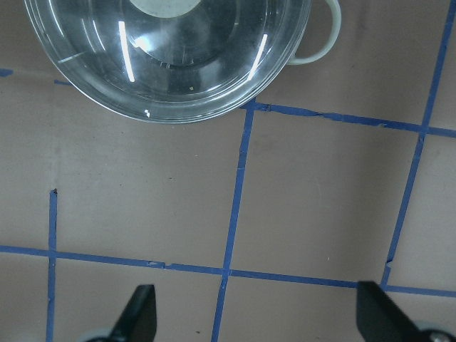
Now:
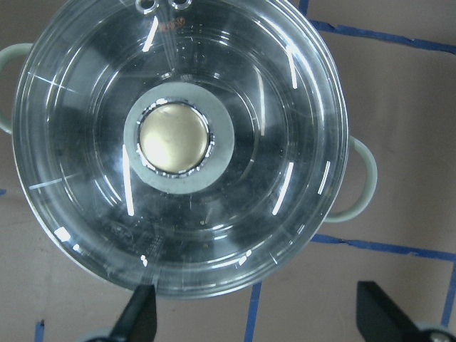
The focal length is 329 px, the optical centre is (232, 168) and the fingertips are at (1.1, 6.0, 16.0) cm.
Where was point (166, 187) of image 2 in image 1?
[154, 11]
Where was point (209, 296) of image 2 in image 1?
[196, 121]
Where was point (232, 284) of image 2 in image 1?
[217, 112]
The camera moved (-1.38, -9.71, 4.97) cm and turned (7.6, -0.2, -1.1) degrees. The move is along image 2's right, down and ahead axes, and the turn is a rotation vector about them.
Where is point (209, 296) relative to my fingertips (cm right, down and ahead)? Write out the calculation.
Same point in image 1: (196, 121)
Lens distortion: small
With the camera's turn undone = (196, 121) rotated by (-7.6, 0.2, 1.1) degrees = (198, 164)
Parallax in y = 164 - 296 = -132 px
Pixels from centre = 164 - 168 = -4 px
Depth = (focal length · move down - pixels from centre · move ahead) / parallax = (329 · (-9.71) - (-4) · 4.97) / (-132) = (-3194.59 - (-19.88)) / (-132) = -3174.71 / (-132) = 24.1 cm
Right of the camera = (x - centre x) · depth / focal length = (209 - 232) · 24.1 / 329 = -1.7 cm
Down from the camera = (y - centre y) · depth / focal length = (296 - 168) · 24.1 / 329 = 9.4 cm
From the fingertips = (right, down, depth) - fingertips = (-1.7, 9.4, 24.1) - (1.1, 6.0, 16.0) = (-2.8, 3.4, 8.1) cm
If I closed now, would that point be between the fingertips? no
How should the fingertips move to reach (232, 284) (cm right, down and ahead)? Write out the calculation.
Same point in image 1: (217, 112)
Lens distortion: small
With the camera's turn undone = (217, 112) rotated by (-7.6, 0.2, 1.1) degrees = (219, 156)
Parallax in y = 156 - 284 = -128 px
Pixels from centre = 156 - 168 = -12 px
Depth = (focal length · move down - pixels from centre · move ahead) / parallax = (329 · (-9.71) - (-12) · 4.97) / (-128) = (-3194.59 - (-59.64)) / (-128) = -3134.95 / (-128) = 24.5 cm
Right of the camera = (x - centre x) · depth / focal length = (232 - 232) · 24.5 / 329 = 0.0 cm
Down from the camera = (y - centre y) · depth / focal length = (284 - 168) · 24.5 / 329 = 8.6 cm
From the fingertips = (right, down, depth) - fingertips = (0.0, 8.6, 24.5) - (1.1, 6.0, 16.0) = (-1.1, 2.6, 8.5) cm
If I closed now, would that point be between the fingertips? no
